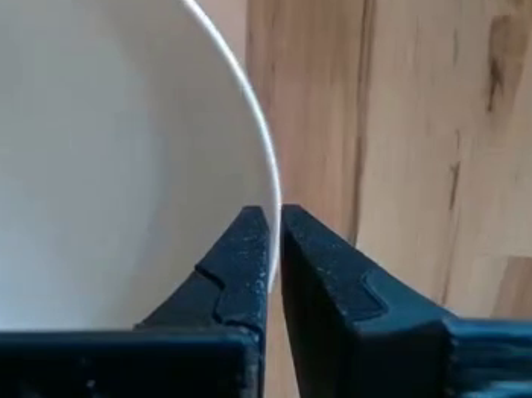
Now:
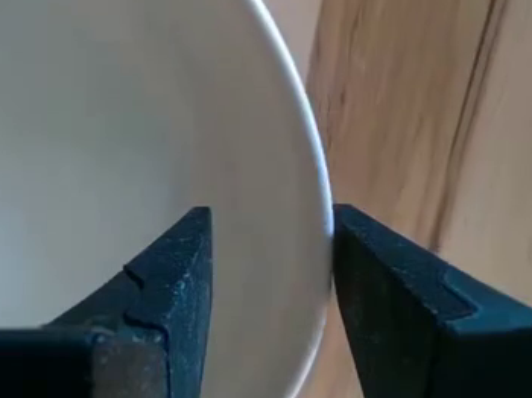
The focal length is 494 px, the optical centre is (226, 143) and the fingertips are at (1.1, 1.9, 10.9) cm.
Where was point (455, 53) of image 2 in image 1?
[347, 26]
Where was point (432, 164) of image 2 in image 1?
[346, 109]
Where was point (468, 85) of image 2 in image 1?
[361, 48]
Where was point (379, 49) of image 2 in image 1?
[294, 31]
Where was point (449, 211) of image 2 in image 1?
[364, 143]
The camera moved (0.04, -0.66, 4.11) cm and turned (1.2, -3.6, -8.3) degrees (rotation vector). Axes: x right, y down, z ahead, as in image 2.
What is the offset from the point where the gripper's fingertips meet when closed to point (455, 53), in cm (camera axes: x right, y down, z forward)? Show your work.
Same point in image 1: (347, 26)
Lens distortion: small
Corrected for the turn = (347, 26) rotated by (-1.2, 3.6, 8.3) degrees = (395, 56)
Parallax in x = 395 − 455 = -60 px
Pixels from centre = 395 − 226 = 169 px
Depth = (focal length × move right − pixels from centre × move ahead) ÷ parallax = (494 × 0.04 − 169 × 4.11) ÷ (-60) = (19.76 − 694.59) ÷ (-60) = -674.83 ÷ (-60) = 11.2 cm
Right of the camera = (x − centre x) × depth ÷ focal length = (455 − 226) × 11.2 ÷ 494 = 5.2 cm
Down from the camera = (y − centre y) × depth ÷ focal length = (53 − 143) × 11.2 ÷ 494 = -2.0 cm
Offset = (right, down, depth) − fingertips = (5.2, -2.0, 11.2) − (1.1, 1.9, 10.9) = (4.1, -3.9, 0.3) cm
If I closed now, would that point be between the fingertips? no
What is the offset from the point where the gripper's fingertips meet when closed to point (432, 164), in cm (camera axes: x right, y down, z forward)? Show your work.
Same point in image 1: (346, 109)
Lens distortion: small
Corrected for the turn = (346, 109) rotated by (-1.2, 3.6, 8.3) degrees = (382, 139)
Parallax in x = 382 − 432 = -50 px
Pixels from centre = 382 − 226 = 156 px
Depth = (focal length × move right − pixels from centre × move ahead) ÷ parallax = (494 × 0.04 − 156 × 4.11) ÷ (-50) = (19.76 − 641.16) ÷ (-50) = -621.4 ÷ (-50) = 12.4 cm
Right of the camera = (x − centre x) × depth ÷ focal length = (432 − 226) × 12.4 ÷ 494 = 5.2 cm
Down from the camera = (y − centre y) × depth ÷ focal length = (164 − 143) × 12.4 ÷ 494 = 0.5 cm
Offset = (right, down, depth) − fingertips = (5.2, 0.5, 12.4) − (1.1, 1.9, 10.9) = (4.1, -1.4, 1.5) cm
If I closed now, would that point be between the fingertips? no
